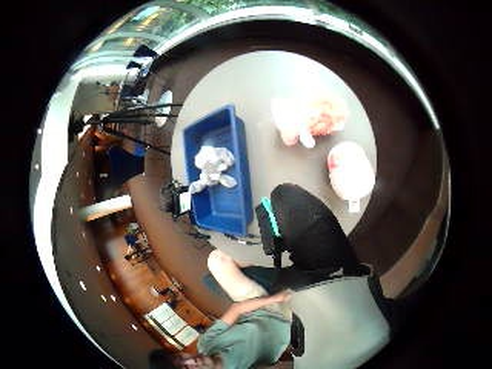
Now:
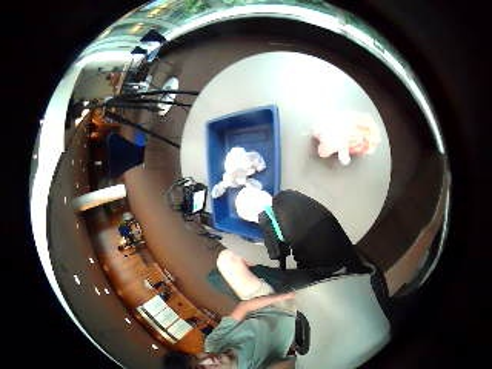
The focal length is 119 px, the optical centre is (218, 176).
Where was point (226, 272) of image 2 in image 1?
[217, 273]
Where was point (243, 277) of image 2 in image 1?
[234, 278]
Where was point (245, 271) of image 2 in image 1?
[235, 271]
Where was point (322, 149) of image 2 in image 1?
[284, 135]
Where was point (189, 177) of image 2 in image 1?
[175, 180]
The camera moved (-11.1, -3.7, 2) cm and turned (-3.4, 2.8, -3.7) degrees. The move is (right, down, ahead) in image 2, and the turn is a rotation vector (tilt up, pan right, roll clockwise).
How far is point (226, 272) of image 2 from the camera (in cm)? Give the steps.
Match in image 1: (217, 273)
Lens distortion: too large to triangulate
Estimated depth: about 51.2 cm
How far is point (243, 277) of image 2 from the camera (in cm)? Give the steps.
Match in image 1: (234, 278)
Lens distortion: too large to triangulate
Estimated depth: about 46.5 cm
